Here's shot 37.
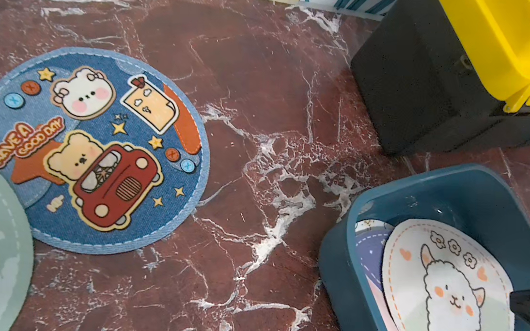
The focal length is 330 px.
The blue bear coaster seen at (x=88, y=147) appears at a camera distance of 26cm.
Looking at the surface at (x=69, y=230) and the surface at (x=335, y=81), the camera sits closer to the surface at (x=69, y=230).
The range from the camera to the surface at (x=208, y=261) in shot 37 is 27cm.
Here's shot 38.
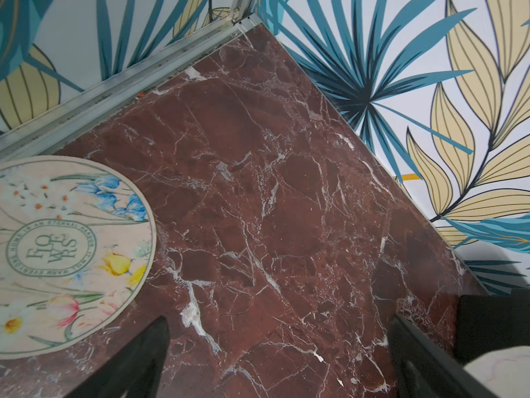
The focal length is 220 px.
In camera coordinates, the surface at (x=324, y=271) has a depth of 37cm.
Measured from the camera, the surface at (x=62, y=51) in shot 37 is 29cm away.
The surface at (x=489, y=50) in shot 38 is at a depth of 32cm.
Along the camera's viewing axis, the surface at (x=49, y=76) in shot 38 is 27cm out.
